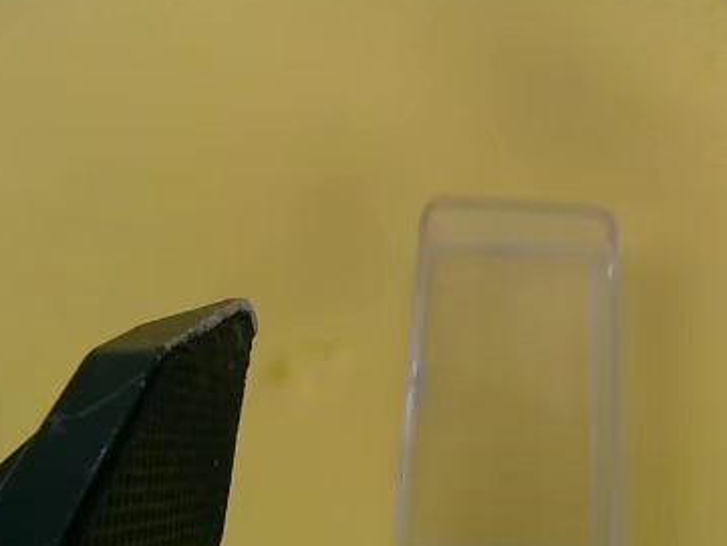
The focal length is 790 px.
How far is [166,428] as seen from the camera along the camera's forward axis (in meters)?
0.07

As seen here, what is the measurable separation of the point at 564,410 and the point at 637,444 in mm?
13

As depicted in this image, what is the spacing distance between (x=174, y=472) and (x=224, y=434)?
0.053ft

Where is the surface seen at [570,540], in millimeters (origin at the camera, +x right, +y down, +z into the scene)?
(30, 38, 112)

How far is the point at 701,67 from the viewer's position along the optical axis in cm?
15.4

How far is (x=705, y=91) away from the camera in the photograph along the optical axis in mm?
152

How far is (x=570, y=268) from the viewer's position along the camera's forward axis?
0.14 m

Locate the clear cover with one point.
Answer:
(516, 385)

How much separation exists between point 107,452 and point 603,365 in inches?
3.30

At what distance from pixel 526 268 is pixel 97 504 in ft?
0.30

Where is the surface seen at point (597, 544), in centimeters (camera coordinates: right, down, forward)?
(3.3, 3.8, 11.0)

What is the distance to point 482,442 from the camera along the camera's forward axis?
0.12 metres

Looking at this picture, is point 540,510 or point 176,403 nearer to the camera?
point 176,403

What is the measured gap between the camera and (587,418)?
0.400ft

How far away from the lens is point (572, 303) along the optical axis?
0.13 meters

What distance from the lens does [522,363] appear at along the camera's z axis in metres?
0.13
